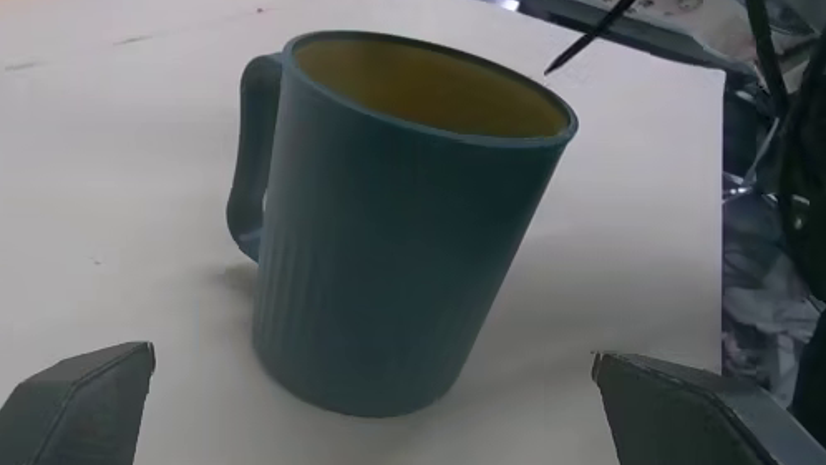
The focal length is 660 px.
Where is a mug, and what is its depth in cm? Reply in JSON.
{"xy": [395, 161], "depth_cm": 14.7}
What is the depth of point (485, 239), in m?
0.163
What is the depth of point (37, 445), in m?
0.066
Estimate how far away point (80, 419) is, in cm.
7.4
